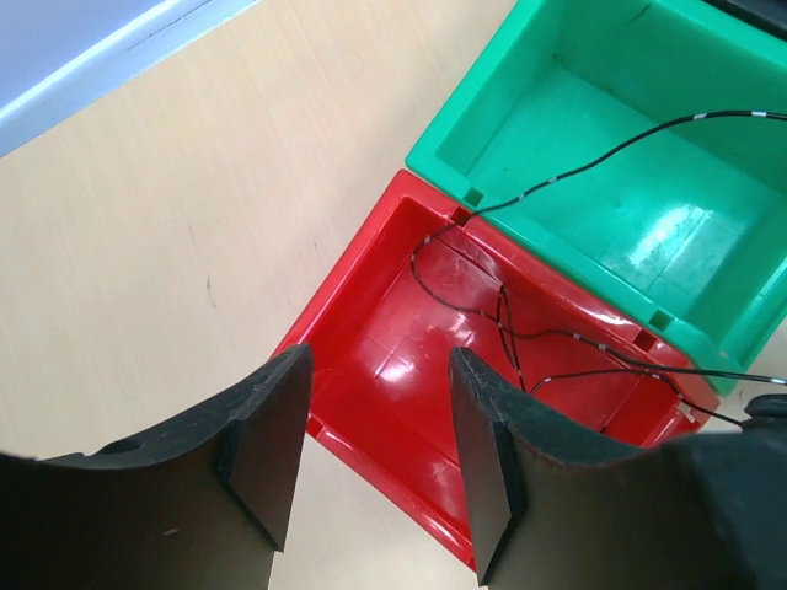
How much more forward travel do the fingers need to be level with the red open-fronted plastic bin near (381, 338), in m?
0.081m
